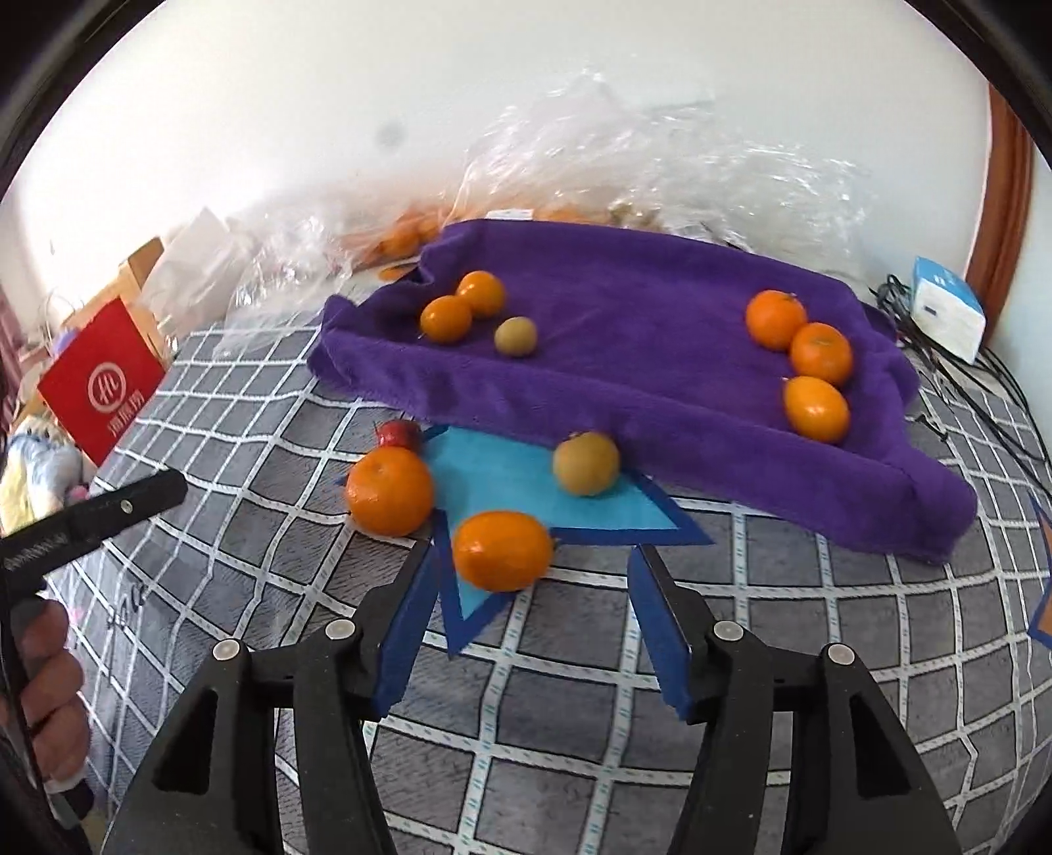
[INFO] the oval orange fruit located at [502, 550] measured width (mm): 36
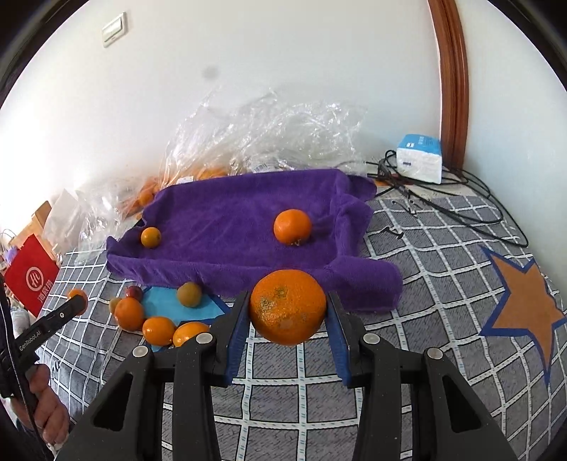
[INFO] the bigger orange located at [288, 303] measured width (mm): 38
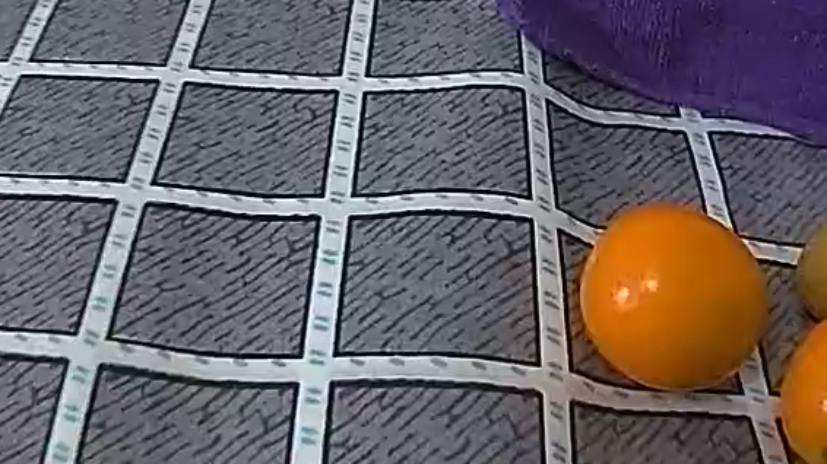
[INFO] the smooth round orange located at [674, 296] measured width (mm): 34
